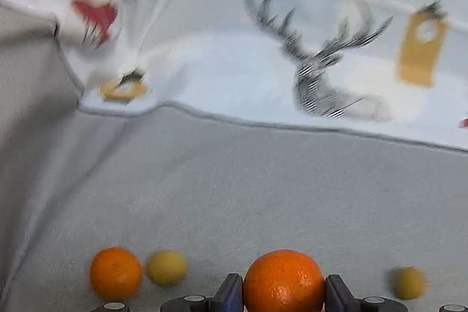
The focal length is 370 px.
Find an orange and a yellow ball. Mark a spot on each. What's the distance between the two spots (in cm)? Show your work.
Orange: pixel (283, 284), depth ≈ 14.1 cm
Yellow ball: pixel (168, 266), depth ≈ 25.4 cm
Gap across the image ≈ 8.6 cm
Depth gap = 25.4 - 14.1 = 11.3 cm
Straight-line distance = √(gap across the image² + depth gap²) = √(8.6² + 11.3²) = 14.2 cm
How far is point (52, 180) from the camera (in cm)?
29.9
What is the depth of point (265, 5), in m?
0.433
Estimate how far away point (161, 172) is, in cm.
32.2
